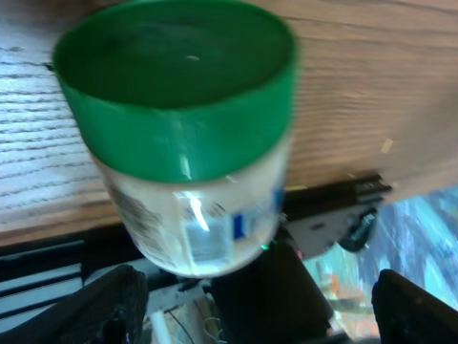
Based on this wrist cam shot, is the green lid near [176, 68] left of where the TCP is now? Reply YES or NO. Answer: YES
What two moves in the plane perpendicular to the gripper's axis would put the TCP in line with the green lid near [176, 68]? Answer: left by 19 mm, up by 62 mm
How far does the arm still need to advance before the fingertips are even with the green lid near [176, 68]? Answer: 10 mm
